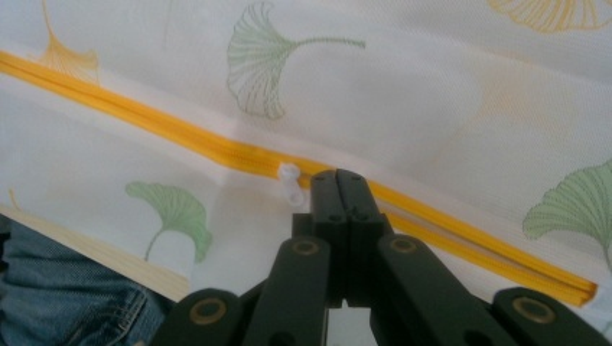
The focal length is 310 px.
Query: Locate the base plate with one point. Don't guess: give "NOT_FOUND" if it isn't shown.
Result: NOT_FOUND
Query: Distance of the point at (586, 139) from camera < 0.3 meters? Return a boolean.
Result: True
Query: Compute the depth of the point at (481, 56) in camera coordinates. Report lengths in meters.
Result: Approx. 0.126 meters
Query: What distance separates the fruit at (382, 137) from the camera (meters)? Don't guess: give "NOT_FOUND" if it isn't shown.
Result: NOT_FOUND
